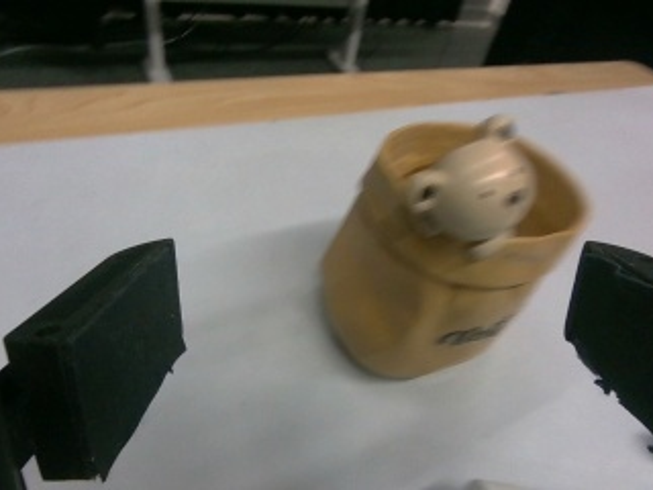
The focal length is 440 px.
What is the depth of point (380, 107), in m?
0.385
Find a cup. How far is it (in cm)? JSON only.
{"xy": [449, 276], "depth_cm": 13.7}
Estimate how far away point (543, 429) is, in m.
0.174
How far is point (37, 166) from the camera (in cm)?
22.4
